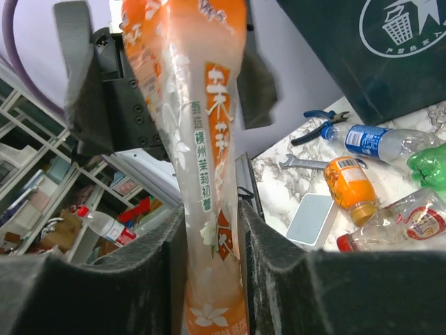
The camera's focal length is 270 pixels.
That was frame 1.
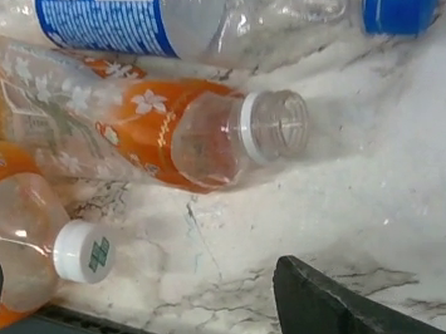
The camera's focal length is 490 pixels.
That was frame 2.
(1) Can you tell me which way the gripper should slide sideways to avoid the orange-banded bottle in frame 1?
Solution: left
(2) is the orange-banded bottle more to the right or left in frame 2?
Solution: left
